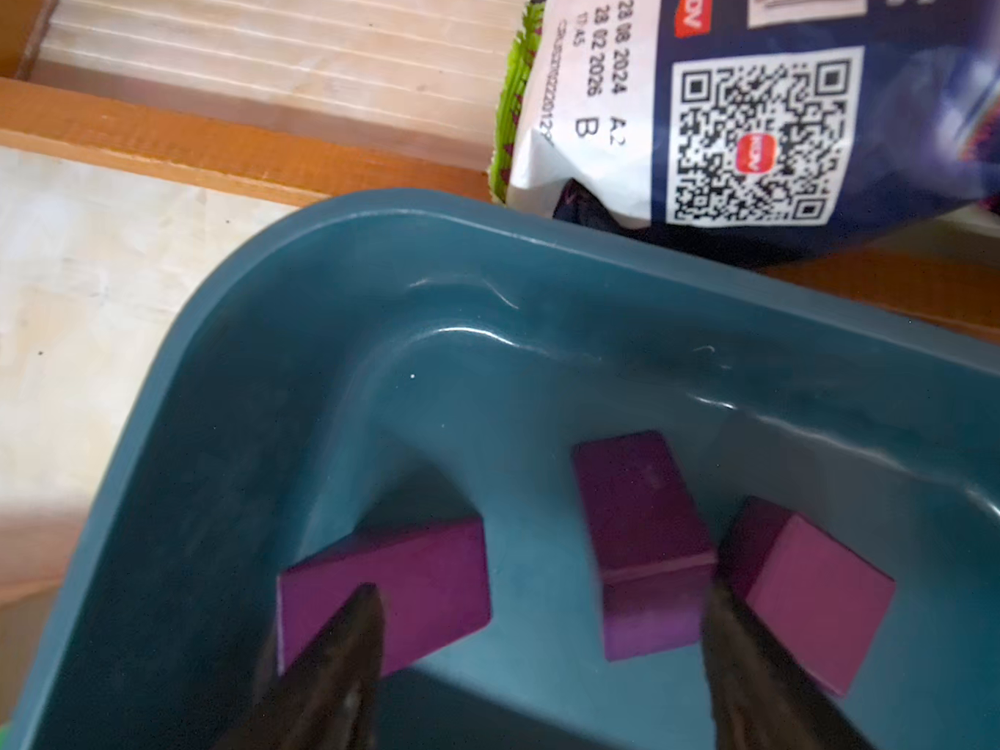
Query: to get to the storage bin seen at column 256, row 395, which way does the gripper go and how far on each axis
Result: That's 0.069 m left, 0.021 m up and 0.037 m forward.
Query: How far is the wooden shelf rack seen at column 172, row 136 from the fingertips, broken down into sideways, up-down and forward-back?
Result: 0.115 m left, 0.070 m up and 0.098 m forward, relative to the hand.
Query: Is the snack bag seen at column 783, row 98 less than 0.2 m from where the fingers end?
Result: Yes
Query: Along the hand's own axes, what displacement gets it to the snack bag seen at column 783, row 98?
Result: Using the gripper's own axes, the move from the fingertips to the snack bag seen at column 783, row 98 is 0.044 m right, 0.083 m up and 0.037 m forward.
